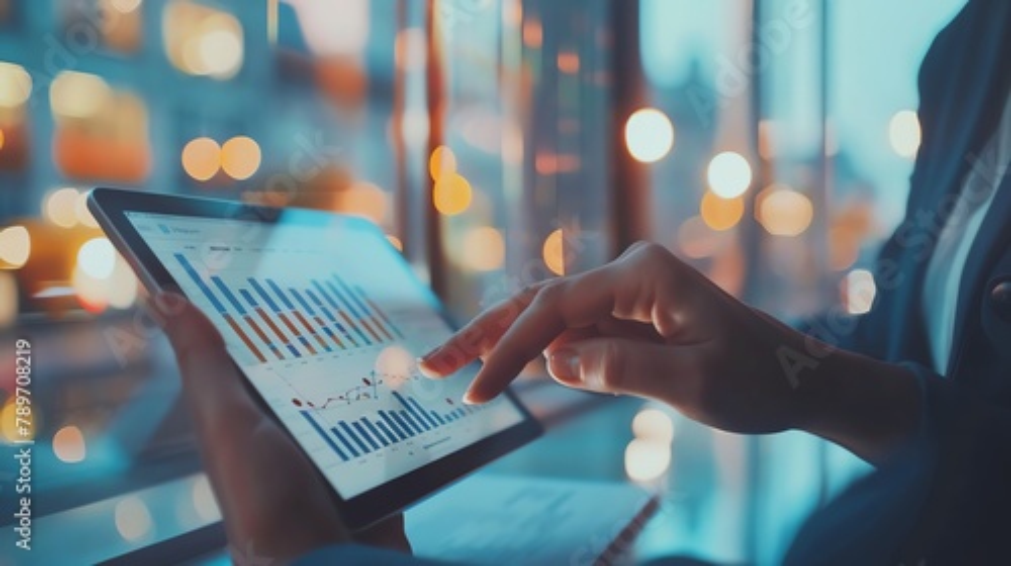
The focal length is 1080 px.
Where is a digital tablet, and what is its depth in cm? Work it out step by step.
Location: (322, 338)
Edges: (96, 189), (476, 467)
Size in the image = √((476 - 96)² + (467 - 189)²) = 471 px
Physical size ≈ 22.0 cm
Depth = focal length · physical size / size in the image = 1080 · 22.0 / 471 = 50.4 cm
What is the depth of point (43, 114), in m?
0.524
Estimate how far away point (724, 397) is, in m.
0.464
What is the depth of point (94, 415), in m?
0.533
